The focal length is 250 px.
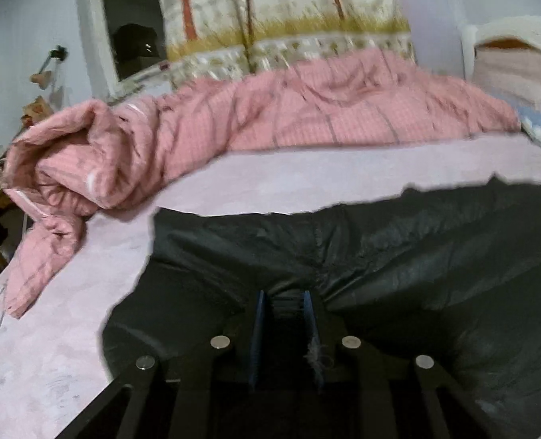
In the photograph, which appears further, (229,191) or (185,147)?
(185,147)

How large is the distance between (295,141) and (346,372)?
451mm

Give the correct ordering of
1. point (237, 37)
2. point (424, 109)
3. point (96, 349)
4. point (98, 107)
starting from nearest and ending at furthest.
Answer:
point (96, 349)
point (98, 107)
point (424, 109)
point (237, 37)

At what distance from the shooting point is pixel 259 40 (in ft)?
2.900

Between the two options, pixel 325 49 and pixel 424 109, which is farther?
pixel 325 49

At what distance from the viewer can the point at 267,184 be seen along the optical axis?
14.81 inches

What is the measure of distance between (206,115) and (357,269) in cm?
47.0

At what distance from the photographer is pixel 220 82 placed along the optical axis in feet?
2.232

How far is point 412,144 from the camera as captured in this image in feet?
1.312

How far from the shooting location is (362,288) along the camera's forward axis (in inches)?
5.35

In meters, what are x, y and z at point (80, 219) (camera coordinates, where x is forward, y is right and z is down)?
(0.407, -0.402, -0.006)

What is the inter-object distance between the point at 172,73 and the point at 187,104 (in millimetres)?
648

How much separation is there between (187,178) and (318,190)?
0.902ft

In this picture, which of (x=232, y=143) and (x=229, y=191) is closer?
(x=229, y=191)

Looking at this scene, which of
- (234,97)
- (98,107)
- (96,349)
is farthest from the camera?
(234,97)

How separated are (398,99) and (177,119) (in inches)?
19.14

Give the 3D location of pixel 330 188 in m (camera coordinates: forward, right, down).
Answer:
(0.332, 0.082, -0.044)

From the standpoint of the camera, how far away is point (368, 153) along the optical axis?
403 millimetres

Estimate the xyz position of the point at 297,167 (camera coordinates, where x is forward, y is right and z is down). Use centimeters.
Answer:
(40.7, 4.6, -8.8)

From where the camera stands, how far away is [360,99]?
49.7 centimetres

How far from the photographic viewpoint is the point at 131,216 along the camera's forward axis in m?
0.391

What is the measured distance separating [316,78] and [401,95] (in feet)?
0.748

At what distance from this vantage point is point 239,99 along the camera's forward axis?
20.63 inches
